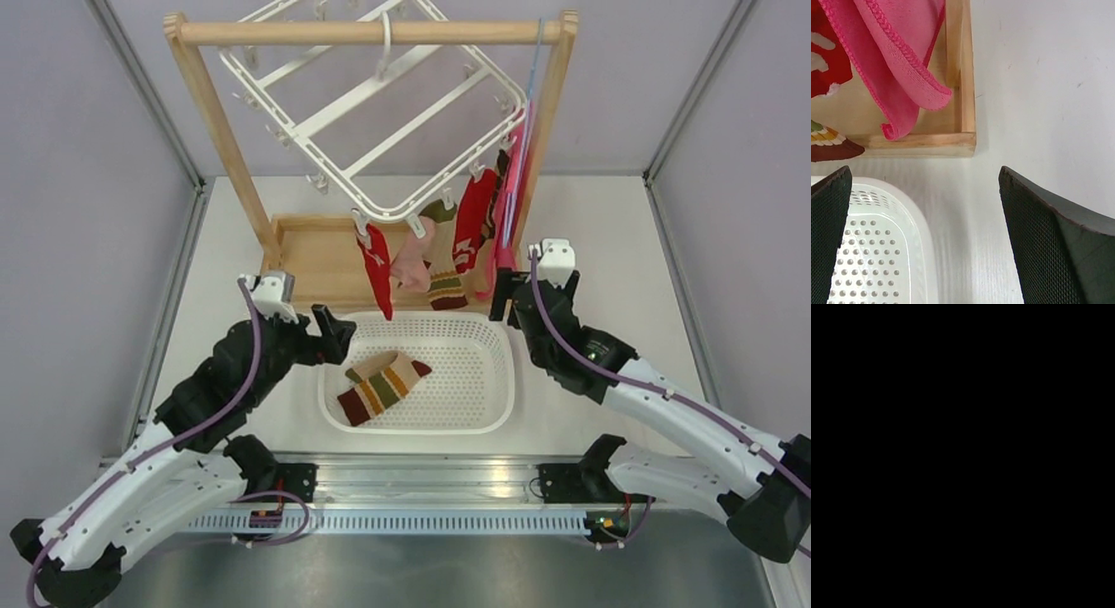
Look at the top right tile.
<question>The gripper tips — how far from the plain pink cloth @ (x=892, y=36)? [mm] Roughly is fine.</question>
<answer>74 mm</answer>
